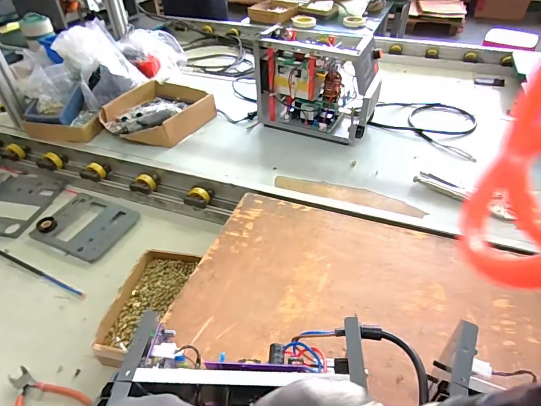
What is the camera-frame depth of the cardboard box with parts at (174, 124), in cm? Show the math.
Edge pixels: (104, 104), (204, 124)
True size across the line of sight ≈ 28.7 cm
Apparent size = √((204 - 104)² + (124 - 104)²) = 102 px
Focal length ≈ 360 px
Distance from the camera = focal length × true size / apparent size = 360 × 28.7 / 102 = 101.3 cm
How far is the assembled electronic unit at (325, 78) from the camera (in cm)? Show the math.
Edge pixels: (256, 82), (382, 82)
True size across the line of sight ≈ 32.4 cm
Apparent size = 382 - 256 = 126 px
Distance from the camera = focal length × true size / apparent size = 360 × 32.4 / 126 = 92.6 cm
